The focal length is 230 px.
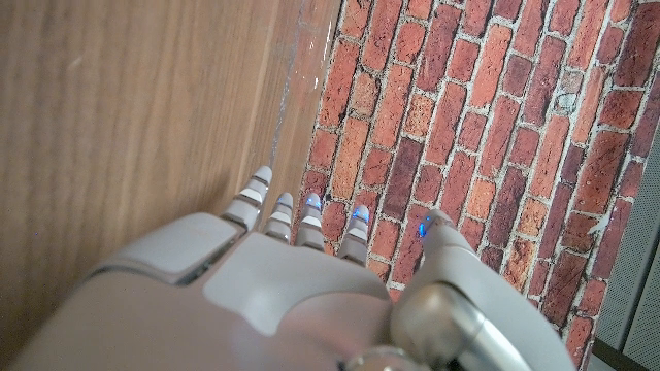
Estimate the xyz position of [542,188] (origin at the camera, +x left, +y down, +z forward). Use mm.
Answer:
(-522, -12, 573)

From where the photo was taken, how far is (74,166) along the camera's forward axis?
0.088 m

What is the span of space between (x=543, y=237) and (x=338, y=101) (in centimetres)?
60.9

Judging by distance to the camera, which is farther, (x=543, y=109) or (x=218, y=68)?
(x=543, y=109)

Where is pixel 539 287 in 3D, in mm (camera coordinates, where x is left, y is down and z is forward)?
(-531, 224, 592)

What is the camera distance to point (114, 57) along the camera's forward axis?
93 mm

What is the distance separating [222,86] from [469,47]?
609 millimetres

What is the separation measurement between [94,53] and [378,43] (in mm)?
576

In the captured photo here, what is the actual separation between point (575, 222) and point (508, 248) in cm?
18.1

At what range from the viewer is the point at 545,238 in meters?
0.584

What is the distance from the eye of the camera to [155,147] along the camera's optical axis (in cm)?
12.2

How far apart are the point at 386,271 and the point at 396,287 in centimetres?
4.7

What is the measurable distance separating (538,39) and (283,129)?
65.5 cm

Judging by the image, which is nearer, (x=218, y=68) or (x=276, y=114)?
(x=218, y=68)

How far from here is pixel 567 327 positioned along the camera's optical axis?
1.914 feet

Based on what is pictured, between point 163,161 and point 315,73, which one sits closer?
point 163,161

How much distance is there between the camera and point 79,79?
0.083 metres

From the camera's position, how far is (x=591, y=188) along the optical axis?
57.5 cm

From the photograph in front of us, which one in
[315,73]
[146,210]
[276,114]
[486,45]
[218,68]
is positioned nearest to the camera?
[146,210]

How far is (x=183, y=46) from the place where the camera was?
12.5 centimetres

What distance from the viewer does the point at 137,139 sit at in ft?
0.363

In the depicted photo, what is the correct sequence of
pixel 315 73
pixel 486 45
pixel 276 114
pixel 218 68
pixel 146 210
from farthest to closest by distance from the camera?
1. pixel 486 45
2. pixel 315 73
3. pixel 276 114
4. pixel 218 68
5. pixel 146 210

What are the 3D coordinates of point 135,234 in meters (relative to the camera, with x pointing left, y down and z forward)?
(0.106, 0.020, 0.122)
